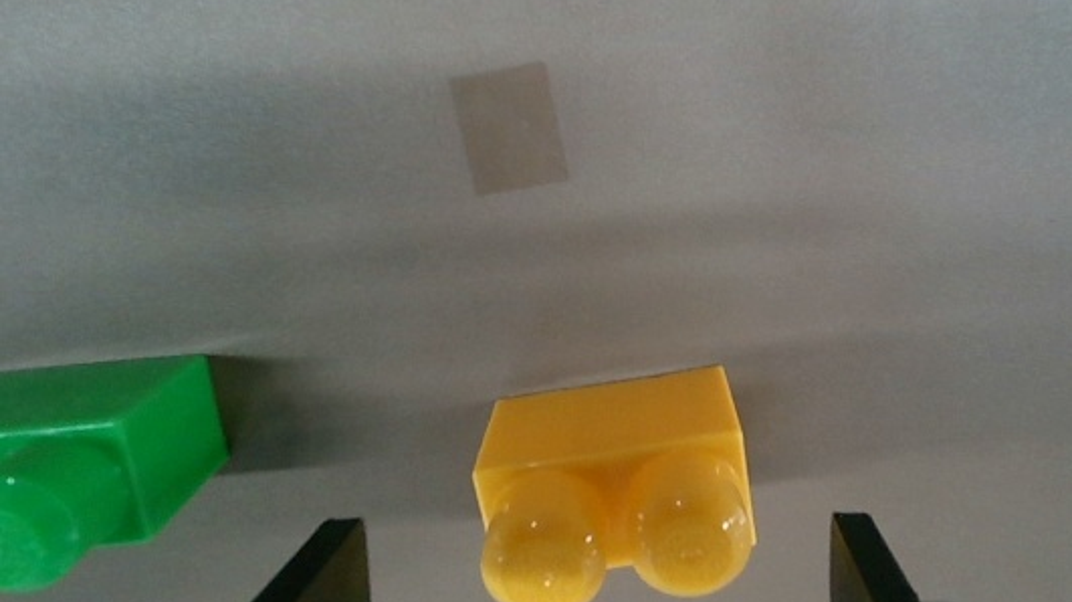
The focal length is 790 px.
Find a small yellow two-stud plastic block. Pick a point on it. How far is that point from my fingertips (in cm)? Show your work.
Where the fingertips would meet: pixel (603, 531), depth ~ 16.4 cm
Small yellow two-stud plastic block: pixel (620, 473), depth ~ 18.4 cm
Forward = object depth - fingertip depth = 18.4 - 16.4 = 2.0 cm
Right of the fingertips ~ 0.3 cm
Down from the fingertips ~ -0.6 cm
Distance = sqrt(forward**2 + right**2 + down**2) = sqrt(2.0**2 + 0.3**2 + (-0.6)**2) = 2.1 cm
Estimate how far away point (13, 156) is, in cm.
19.2
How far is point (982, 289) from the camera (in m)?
0.214
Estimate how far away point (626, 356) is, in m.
0.214
